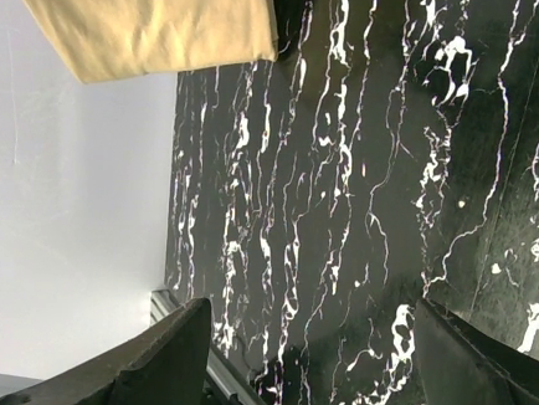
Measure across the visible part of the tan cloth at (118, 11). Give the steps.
True size ~ 22.5 cm
Edges: (31, 11), (272, 11)
Size in the image = 272 - 31 = 241 px
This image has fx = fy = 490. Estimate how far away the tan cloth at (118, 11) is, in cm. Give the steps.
Distance from the camera = focal length * true size / size in the image = 490 * 22.5 / 241 = 45.7 cm
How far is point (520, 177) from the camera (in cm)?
28.6
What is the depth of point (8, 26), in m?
0.641
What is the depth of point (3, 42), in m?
0.645
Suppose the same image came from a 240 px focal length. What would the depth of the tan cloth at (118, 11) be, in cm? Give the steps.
Distance from the camera = focal length * true size / size in the image = 240 * 22.5 / 241 = 22.4 cm
